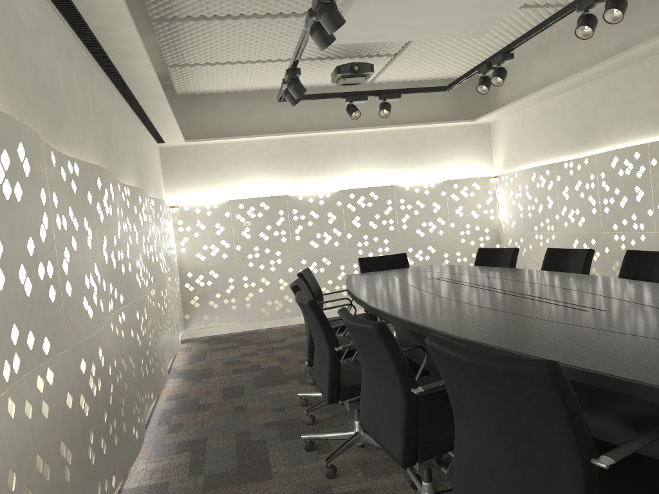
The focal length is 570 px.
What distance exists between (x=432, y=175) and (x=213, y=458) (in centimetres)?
451

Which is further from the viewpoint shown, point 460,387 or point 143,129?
point 143,129

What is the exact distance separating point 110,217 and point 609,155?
3.79 metres

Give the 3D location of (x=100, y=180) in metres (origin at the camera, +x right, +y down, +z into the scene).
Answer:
(-0.98, -0.29, 2.45)

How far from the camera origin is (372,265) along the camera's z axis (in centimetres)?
469

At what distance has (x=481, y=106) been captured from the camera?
6.57m

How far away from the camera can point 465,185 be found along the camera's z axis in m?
6.39

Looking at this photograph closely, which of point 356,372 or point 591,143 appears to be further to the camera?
point 591,143

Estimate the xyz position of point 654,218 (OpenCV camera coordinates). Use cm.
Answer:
(236, -21, 414)

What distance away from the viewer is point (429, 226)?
633 centimetres

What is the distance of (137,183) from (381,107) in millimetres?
2003

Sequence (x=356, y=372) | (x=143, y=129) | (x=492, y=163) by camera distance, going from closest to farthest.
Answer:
(x=356, y=372) < (x=143, y=129) < (x=492, y=163)

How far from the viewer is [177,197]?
19.6 feet

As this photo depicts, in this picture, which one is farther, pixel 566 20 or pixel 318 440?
pixel 566 20

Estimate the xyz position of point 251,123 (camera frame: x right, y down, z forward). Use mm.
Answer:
(-829, -1318, 6102)

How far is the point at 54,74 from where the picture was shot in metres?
2.18

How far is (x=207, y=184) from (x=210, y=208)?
29 centimetres

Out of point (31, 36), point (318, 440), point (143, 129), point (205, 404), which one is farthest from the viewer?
point (143, 129)

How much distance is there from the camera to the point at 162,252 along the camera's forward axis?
459 centimetres

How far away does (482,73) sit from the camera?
407cm

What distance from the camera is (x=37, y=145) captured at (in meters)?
1.65

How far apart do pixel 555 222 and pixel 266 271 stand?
9.59 feet

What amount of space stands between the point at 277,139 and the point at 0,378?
5096 millimetres
